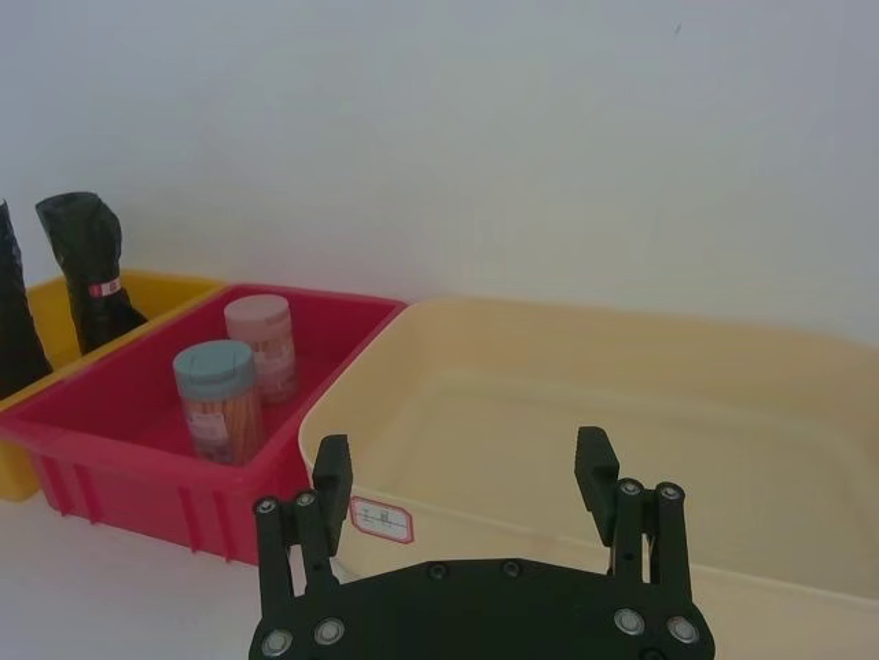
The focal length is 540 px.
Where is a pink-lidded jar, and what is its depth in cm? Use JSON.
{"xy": [257, 319], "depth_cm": 40.6}
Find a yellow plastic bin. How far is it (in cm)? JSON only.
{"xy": [160, 296], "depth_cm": 52.2}
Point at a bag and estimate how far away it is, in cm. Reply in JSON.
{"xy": [84, 230], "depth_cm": 41.1}
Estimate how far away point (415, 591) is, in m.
0.11
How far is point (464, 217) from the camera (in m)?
0.44
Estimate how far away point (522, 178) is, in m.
0.41
